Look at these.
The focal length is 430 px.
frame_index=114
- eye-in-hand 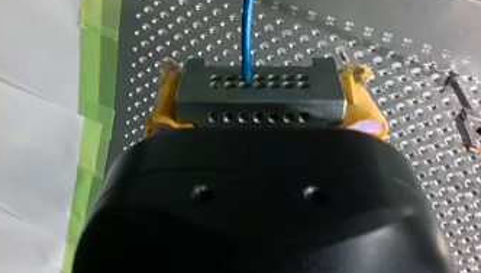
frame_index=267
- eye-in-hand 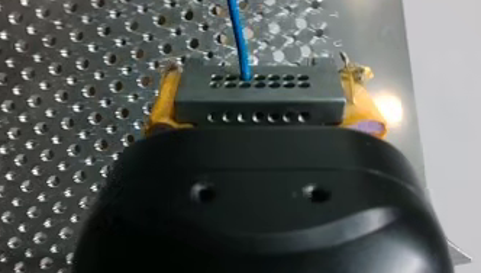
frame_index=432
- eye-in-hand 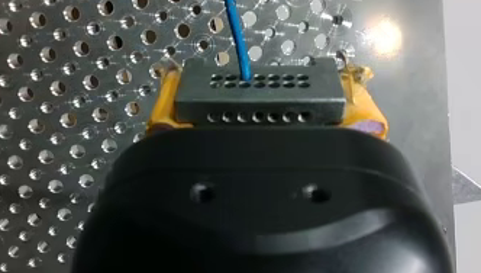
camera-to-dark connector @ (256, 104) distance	0.12 m
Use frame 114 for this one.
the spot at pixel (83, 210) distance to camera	0.66 m
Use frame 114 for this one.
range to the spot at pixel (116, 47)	0.53 m
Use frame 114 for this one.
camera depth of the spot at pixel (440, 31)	0.43 m
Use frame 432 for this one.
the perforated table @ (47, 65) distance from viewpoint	0.26 m
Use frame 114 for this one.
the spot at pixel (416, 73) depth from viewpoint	0.45 m
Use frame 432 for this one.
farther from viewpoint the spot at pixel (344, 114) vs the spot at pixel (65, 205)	the spot at pixel (65, 205)
